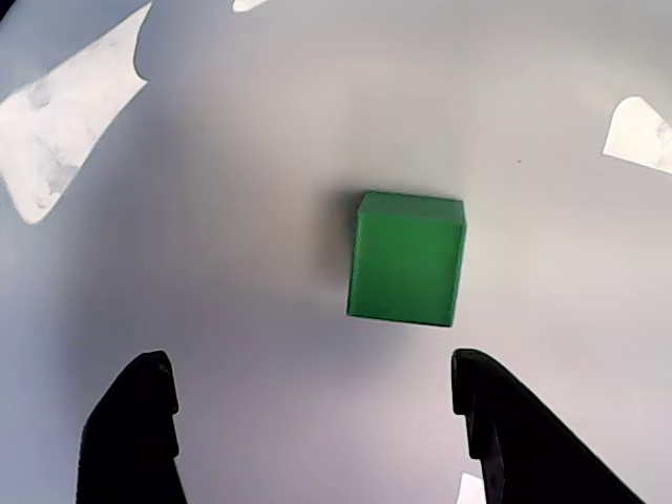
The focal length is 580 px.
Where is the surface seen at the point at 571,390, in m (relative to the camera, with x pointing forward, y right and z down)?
(0.135, 0.049, 0.036)

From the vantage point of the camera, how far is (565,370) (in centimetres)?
13.4

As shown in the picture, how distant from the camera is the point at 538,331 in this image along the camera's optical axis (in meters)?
0.131

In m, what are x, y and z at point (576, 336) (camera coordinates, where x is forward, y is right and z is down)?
(0.131, 0.048, 0.021)

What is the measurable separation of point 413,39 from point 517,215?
44 mm

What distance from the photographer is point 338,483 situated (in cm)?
15.0

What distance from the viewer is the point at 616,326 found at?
0.130 m

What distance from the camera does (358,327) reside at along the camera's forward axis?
0.446 ft

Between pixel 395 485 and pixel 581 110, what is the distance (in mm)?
109

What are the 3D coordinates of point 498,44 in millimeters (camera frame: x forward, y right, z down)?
(114, 26, -43)

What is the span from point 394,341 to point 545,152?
5.6 centimetres

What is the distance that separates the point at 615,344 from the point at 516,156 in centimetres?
5.4

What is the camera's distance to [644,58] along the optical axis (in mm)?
113

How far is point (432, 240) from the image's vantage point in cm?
10.8

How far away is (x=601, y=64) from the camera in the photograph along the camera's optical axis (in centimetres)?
11.4

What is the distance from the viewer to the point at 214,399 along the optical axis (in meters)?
0.145
